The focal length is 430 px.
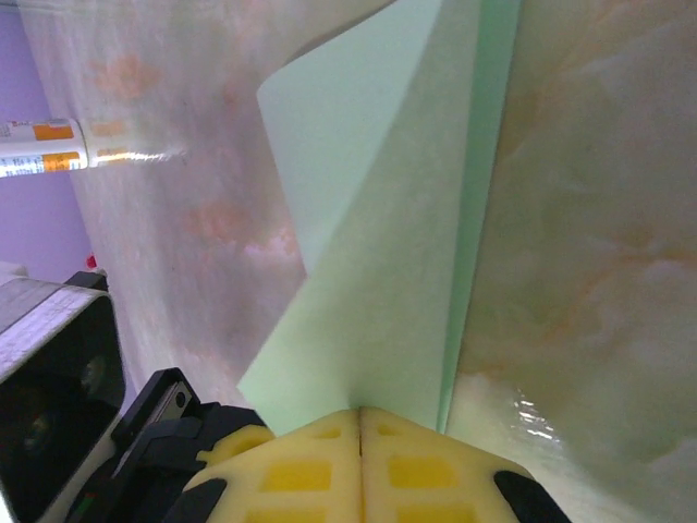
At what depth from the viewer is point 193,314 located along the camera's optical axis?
0.888 feet

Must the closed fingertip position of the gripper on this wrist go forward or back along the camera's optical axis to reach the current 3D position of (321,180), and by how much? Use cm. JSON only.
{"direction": "forward", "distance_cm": 2.7}

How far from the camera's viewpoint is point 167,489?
126 mm

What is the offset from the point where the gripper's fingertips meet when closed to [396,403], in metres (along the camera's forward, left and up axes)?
(0.010, -0.009, 0.002)

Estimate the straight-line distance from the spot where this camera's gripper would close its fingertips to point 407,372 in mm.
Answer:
19

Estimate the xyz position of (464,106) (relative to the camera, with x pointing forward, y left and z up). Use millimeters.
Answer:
(80, -21, 30)

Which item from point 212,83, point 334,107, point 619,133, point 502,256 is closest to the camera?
point 619,133

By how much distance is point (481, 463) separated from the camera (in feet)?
0.217

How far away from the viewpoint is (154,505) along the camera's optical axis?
0.123 m

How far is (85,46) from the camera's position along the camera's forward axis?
1.053 ft

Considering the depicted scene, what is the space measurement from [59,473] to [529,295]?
120 mm

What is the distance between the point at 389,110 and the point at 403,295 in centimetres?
4.2

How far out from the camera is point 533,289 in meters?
0.082

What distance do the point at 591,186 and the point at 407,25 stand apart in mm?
49

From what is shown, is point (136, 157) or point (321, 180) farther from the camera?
point (136, 157)

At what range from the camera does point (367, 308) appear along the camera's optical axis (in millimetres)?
103

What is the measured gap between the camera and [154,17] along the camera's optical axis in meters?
0.198

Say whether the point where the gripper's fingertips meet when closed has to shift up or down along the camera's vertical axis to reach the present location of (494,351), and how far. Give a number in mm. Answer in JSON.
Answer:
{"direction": "up", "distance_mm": 17}

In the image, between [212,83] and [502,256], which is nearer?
[502,256]

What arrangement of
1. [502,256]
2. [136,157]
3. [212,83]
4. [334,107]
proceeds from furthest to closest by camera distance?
[136,157] → [212,83] → [334,107] → [502,256]

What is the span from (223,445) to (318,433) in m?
0.068

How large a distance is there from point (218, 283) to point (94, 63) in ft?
0.727

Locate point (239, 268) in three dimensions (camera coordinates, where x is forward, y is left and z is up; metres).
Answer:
(0.193, 0.051, -0.003)

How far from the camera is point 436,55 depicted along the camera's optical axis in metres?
0.082

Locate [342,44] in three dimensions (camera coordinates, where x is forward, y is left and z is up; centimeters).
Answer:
(10.2, 0.2, 5.3)

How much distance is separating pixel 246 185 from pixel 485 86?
0.362 feet

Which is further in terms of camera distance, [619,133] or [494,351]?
[494,351]
